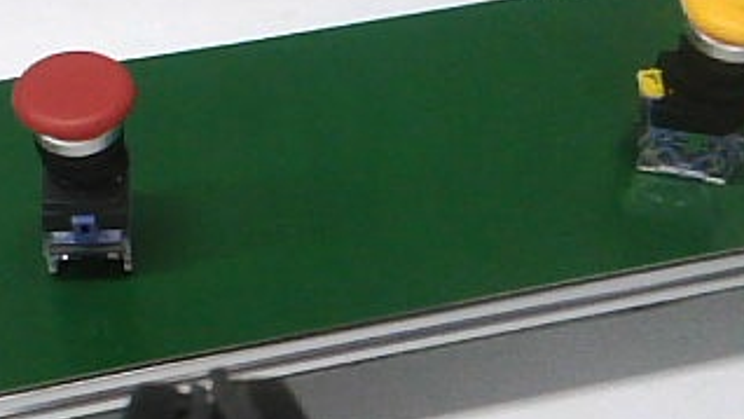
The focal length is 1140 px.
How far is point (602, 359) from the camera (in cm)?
45.4
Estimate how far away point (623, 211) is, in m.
0.41
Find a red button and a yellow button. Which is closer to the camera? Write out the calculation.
Red button: at (76, 94), depth ≈ 34.1 cm
Yellow button: at (740, 5), depth ≈ 37.8 cm
Depths: 34.1 < 37.8
Closer to the camera: red button
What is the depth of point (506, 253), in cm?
40.1
